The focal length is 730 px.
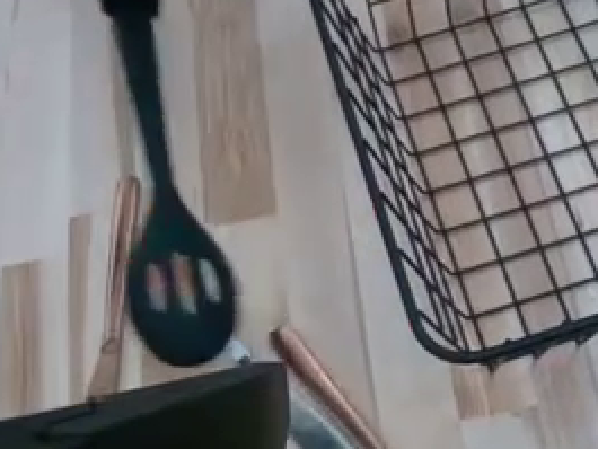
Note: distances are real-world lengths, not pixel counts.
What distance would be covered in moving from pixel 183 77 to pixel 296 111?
0.282 feet

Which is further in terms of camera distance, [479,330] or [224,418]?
[479,330]

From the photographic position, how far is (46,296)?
481 mm

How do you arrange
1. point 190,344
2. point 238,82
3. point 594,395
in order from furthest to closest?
point 238,82
point 190,344
point 594,395

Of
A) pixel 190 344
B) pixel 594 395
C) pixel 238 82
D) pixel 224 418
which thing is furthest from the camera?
pixel 238 82

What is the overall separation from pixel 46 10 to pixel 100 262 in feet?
0.70

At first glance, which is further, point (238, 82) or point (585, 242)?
point (238, 82)

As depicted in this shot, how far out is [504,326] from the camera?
40.5cm

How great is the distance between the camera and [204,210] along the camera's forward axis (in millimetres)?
483

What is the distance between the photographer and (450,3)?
51.0cm

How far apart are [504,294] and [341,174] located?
129mm

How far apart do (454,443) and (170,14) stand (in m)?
0.36

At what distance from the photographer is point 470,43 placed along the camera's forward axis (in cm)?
49.3

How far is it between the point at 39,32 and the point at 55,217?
153mm

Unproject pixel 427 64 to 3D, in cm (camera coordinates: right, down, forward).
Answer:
(8.7, -10.8, 49.3)

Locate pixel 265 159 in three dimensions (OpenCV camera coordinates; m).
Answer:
(-0.020, -0.042, 0.489)

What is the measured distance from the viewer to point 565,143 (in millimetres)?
446

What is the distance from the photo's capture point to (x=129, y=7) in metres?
0.49

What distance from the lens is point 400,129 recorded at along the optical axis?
0.48 m

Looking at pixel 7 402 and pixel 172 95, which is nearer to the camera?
pixel 7 402

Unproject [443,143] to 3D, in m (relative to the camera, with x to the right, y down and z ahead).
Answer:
(0.093, -0.052, 0.463)

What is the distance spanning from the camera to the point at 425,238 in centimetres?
44.0

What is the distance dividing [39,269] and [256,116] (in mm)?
166
